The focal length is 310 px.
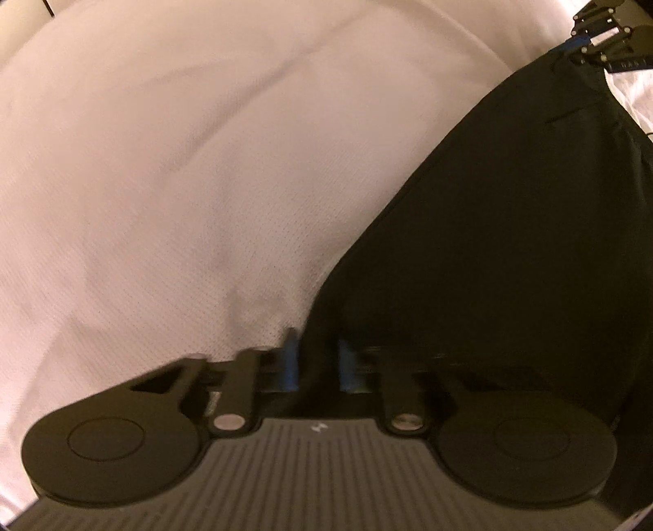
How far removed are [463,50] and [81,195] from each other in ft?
0.983

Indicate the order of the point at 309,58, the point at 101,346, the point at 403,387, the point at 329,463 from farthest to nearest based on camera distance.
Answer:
the point at 309,58
the point at 101,346
the point at 403,387
the point at 329,463

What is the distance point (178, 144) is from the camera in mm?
155

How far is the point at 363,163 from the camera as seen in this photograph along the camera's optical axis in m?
0.150

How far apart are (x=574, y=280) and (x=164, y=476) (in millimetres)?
191

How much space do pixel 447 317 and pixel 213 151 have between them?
0.482 ft

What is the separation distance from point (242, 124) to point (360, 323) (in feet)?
0.412

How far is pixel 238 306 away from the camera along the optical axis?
13.0 cm

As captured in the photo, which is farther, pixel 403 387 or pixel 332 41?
pixel 332 41

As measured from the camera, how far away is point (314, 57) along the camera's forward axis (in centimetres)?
17.4

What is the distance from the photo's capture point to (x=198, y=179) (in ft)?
0.485

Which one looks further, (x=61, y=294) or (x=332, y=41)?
(x=332, y=41)

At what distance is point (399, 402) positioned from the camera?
0.221 ft

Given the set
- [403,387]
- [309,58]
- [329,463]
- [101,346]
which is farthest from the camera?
[309,58]

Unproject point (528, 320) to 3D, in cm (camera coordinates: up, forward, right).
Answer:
(-2.9, 12.3, 10.3)

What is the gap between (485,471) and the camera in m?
0.041

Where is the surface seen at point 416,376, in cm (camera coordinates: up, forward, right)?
(-3.3, 8.1, 2.8)

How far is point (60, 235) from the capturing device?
13.8cm

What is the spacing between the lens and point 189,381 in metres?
0.075

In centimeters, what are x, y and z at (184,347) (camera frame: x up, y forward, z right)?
(-3.9, 12.4, -6.1)

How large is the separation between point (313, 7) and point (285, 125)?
149mm

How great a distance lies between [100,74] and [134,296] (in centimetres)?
22.9

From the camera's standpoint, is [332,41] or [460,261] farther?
[332,41]
